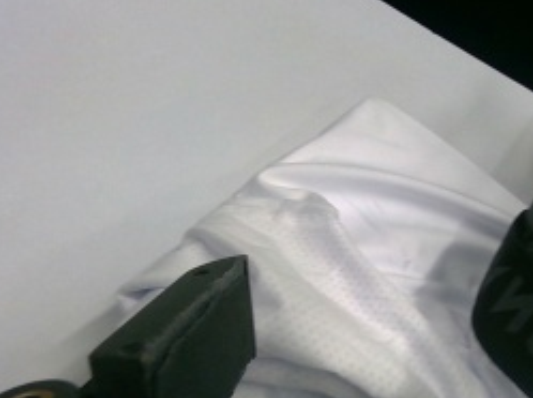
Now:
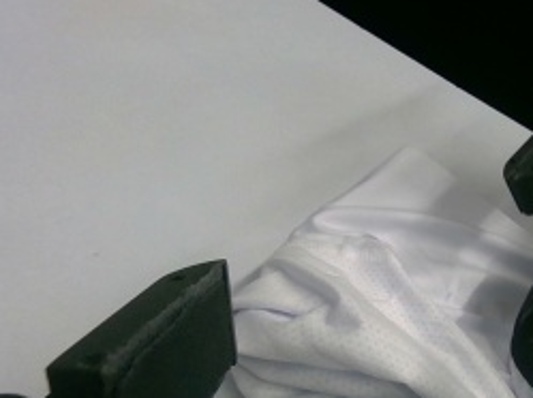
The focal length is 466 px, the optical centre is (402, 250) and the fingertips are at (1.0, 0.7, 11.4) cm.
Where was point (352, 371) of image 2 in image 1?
[273, 358]
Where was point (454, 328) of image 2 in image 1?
[403, 302]
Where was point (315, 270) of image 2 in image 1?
[238, 242]
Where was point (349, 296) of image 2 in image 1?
[272, 272]
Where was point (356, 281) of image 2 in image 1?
[291, 252]
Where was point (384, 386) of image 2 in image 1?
[313, 374]
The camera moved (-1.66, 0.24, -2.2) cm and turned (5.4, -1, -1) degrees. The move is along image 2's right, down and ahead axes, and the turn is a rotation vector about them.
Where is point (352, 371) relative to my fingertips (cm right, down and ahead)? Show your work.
Match in image 1: (273, 358)
Lens distortion: small
Corrected for the turn = (273, 358) rotated by (-5.4, 1, 1) degrees = (276, 403)
Parallax in x = 276 - 352 = -76 px
Pixels from centre = 276 - 402 = -126 px
Depth = (focal length * move right - pixels from centre * move ahead) / parallax = (466 * (-1.66) - (-126) * (-2.2)) / (-76) = (-773.56 - 277.2) / (-76) = -1050.76 / (-76) = 13.8 cm
Right of the camera = (x - centre x) * depth / focal length = (352 - 402) * 13.8 / 466 = -1.5 cm
Down from the camera = (y - centre y) * depth / focal length = (371 - 250) * 13.8 / 466 = 3.6 cm
From the fingertips = (right, down, depth) - fingertips = (-1.5, 3.6, 13.8) - (1.0, 0.7, 11.4) = (-2.5, 2.9, 2.4) cm
Between the fingers? no
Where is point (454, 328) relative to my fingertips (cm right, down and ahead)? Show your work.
Match in image 1: (403, 302)
Lens distortion: small
Corrected for the turn = (403, 302) rotated by (-5.4, 1, 1) degrees = (410, 347)
Parallax in x = 410 - 454 = -44 px
Pixels from centre = 410 - 402 = 8 px
Depth = (focal length * move right - pixels from centre * move ahead) / parallax = (466 * (-1.66) - 8 * (-2.2)) / (-44) = (-773.56 - (-17.6)) / (-44) = -755.96 / (-44) = 17.2 cm
Right of the camera = (x - centre x) * depth / focal length = (454 - 402) * 17.2 / 466 = 1.9 cm
Down from the camera = (y - centre y) * depth / focal length = (328 - 250) * 17.2 / 466 = 2.9 cm
From the fingertips = (right, down, depth) - fingertips = (1.9, 2.9, 17.2) - (1.0, 0.7, 11.4) = (0.9, 2.2, 5.8) cm
Between the fingers? no
